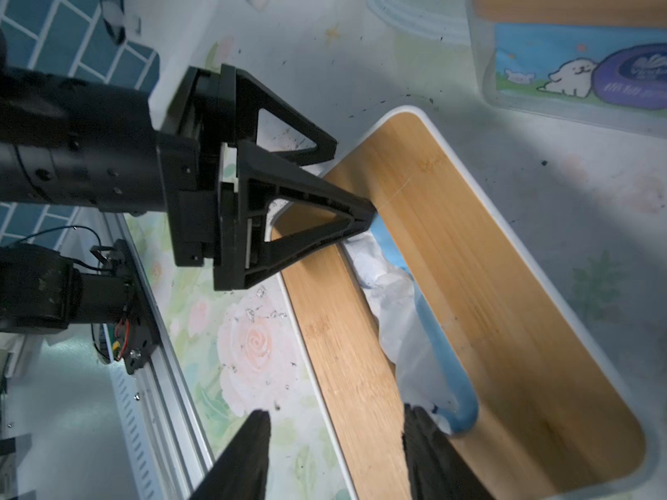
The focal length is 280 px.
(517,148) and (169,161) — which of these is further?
(517,148)

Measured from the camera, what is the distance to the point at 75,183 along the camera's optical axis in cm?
12.9

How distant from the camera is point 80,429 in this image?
0.42 metres

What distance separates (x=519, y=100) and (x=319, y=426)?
0.870ft

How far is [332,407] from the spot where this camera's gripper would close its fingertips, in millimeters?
58

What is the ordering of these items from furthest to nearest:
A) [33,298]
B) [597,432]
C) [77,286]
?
[77,286] → [33,298] → [597,432]

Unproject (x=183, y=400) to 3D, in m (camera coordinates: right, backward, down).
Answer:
(-0.173, -0.316, 0.162)

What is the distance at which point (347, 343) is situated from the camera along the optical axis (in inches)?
5.85

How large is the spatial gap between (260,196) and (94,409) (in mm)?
500

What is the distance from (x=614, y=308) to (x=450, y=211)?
10.9 cm

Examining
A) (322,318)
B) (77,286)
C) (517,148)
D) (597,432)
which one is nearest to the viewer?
(597,432)

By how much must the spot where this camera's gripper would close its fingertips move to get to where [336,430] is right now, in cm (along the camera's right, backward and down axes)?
(0.2, -5.0, 3.4)

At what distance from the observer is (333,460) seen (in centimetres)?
21.4

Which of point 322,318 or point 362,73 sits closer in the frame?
point 322,318

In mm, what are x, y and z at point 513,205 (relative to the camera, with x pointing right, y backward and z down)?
(118, -187, -27)

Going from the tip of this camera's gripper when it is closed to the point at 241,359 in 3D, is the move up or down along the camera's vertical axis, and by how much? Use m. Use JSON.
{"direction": "down", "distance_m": 0.050}

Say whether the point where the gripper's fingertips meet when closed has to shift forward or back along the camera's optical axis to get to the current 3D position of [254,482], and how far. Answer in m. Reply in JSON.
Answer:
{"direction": "back", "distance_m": 0.017}

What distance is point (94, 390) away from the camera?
41.9cm

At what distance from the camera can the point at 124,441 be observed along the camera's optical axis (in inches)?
14.15

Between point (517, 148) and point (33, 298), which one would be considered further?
point (33, 298)

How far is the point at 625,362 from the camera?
148mm

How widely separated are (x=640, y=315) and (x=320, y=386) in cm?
17.2

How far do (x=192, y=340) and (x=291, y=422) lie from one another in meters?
0.16

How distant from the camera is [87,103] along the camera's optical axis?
0.400 ft

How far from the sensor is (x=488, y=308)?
0.12 meters

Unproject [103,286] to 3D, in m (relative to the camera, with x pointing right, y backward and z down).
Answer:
(-0.305, -0.365, 0.046)

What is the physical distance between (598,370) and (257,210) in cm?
14.0
